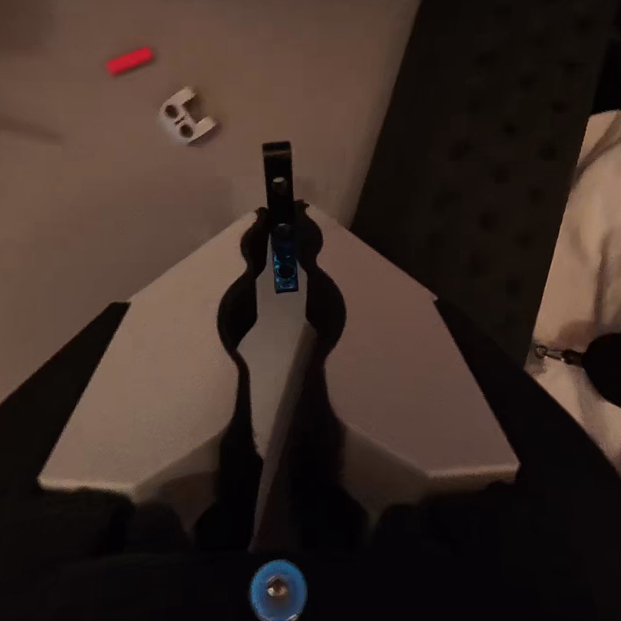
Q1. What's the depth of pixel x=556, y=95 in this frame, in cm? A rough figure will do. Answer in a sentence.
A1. From where the picture was taken, pixel x=556, y=95 is about 22 cm away.

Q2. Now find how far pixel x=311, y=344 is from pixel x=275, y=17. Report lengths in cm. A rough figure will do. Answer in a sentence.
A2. The distance from pixel x=275, y=17 to pixel x=311, y=344 is 13 cm.

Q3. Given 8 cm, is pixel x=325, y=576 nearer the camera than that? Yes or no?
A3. Yes

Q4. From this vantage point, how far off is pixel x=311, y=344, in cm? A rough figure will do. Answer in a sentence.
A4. From where the picture was taken, pixel x=311, y=344 is about 20 cm away.

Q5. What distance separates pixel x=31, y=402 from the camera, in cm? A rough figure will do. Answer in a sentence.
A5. The camera is separated from pixel x=31, y=402 by 7 cm.

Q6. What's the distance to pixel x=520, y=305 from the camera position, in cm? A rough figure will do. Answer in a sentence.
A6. From where the picture was taken, pixel x=520, y=305 is about 22 cm away.

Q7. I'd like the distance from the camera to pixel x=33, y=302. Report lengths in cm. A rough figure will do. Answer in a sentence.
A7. The distance from the camera to pixel x=33, y=302 is 15 cm.

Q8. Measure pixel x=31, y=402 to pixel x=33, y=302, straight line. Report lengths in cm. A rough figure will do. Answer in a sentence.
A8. Pixel x=33, y=302 lies at a distance from pixel x=31, y=402 of about 9 cm.

